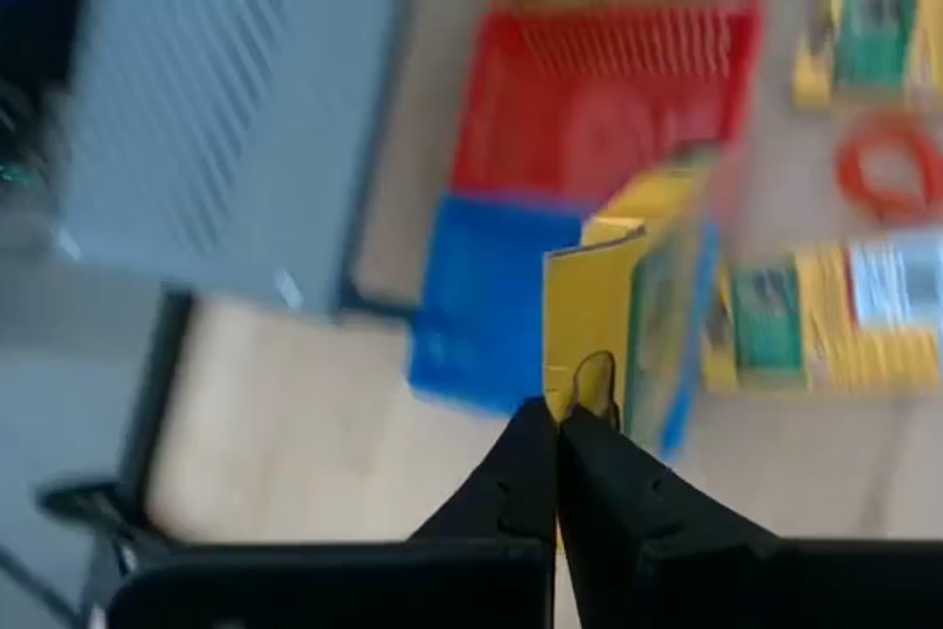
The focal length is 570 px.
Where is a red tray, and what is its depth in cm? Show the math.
Pixel: (606, 86)
Edges: (467, 110), (746, 99)
Size in pixels = √((746 − 467)² + (110 − 99)²) = 279 px
Actual size ≈ 15.6 cm
Distance = focal length × actual size ÷ size in pixels = 570 × 15.6 ÷ 279 = 31.9 cm
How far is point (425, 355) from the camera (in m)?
0.324
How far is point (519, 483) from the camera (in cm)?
7.1
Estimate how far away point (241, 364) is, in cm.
45.4
